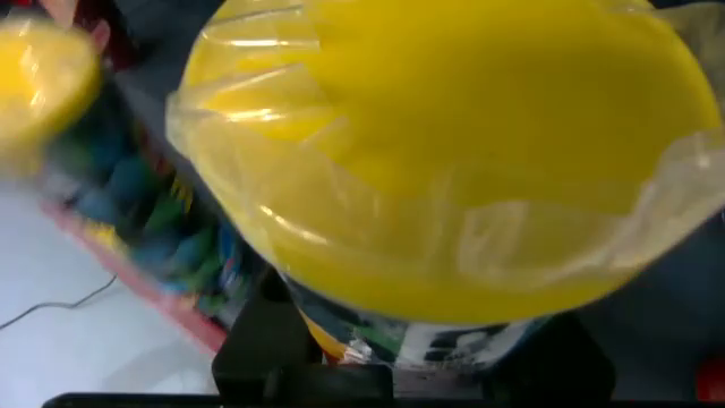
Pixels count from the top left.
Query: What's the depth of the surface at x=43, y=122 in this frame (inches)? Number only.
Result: 4.8
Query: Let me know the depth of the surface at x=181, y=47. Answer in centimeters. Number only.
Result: 49.4
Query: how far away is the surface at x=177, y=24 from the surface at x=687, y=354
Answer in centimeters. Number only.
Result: 65.0
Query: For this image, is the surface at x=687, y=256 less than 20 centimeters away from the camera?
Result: no
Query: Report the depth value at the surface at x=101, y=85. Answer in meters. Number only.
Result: 0.141
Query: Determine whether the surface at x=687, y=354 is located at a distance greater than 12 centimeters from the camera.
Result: yes
